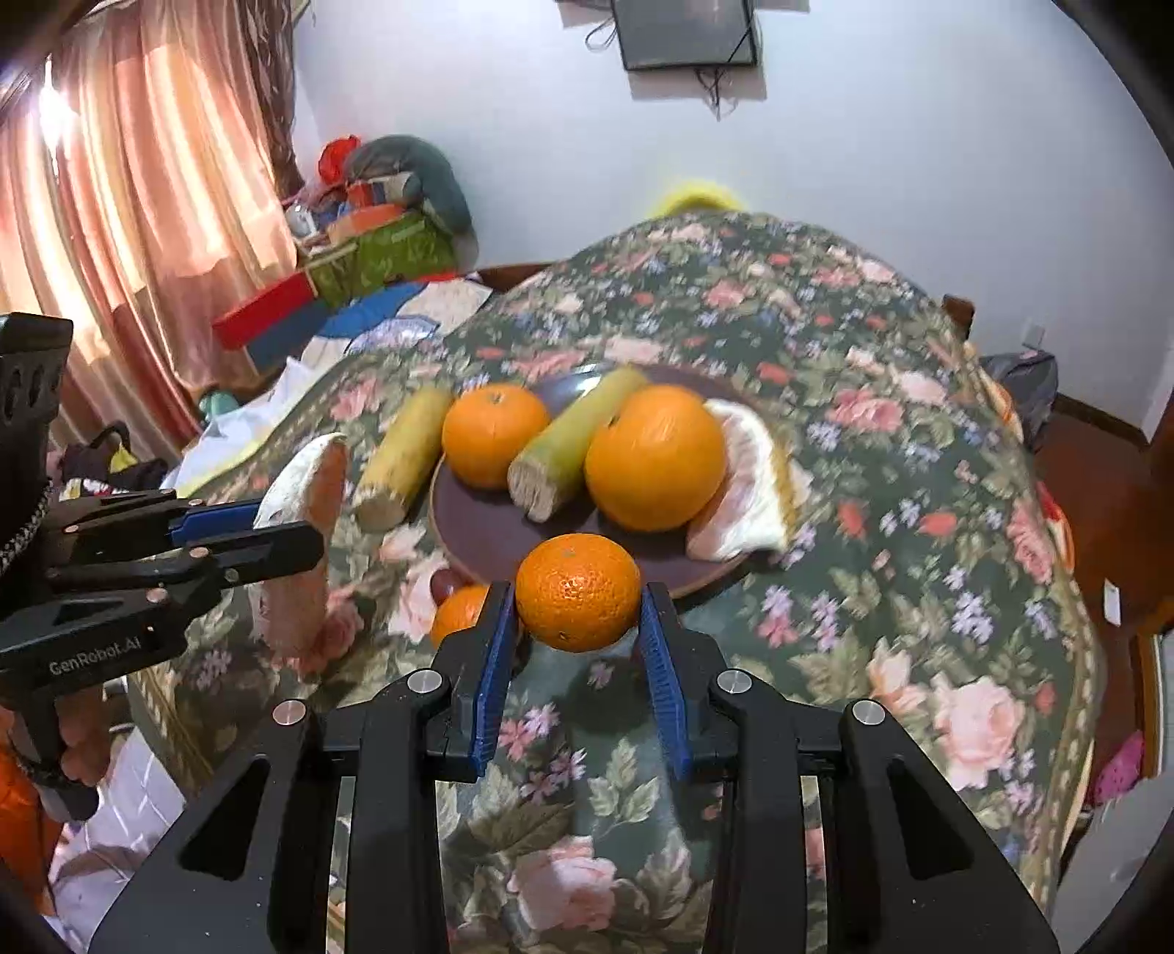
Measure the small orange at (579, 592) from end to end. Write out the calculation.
Actual size ≈ 3.2 cm
Edge pixels: (515, 580), (639, 604)
Apparent size = √((639 − 515)² + (604 − 580)²) = 126 px
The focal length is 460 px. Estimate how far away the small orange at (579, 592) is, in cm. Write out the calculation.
Distance = focal length × actual size / apparent size = 460 × 3.2 / 126 = 11.7 cm
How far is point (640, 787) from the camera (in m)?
0.128
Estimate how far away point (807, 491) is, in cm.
21.7
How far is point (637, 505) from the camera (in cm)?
18.7
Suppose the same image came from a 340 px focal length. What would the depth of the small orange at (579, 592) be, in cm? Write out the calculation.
Distance = focal length × actual size / apparent size = 340 × 3.2 / 126 = 8.6 cm
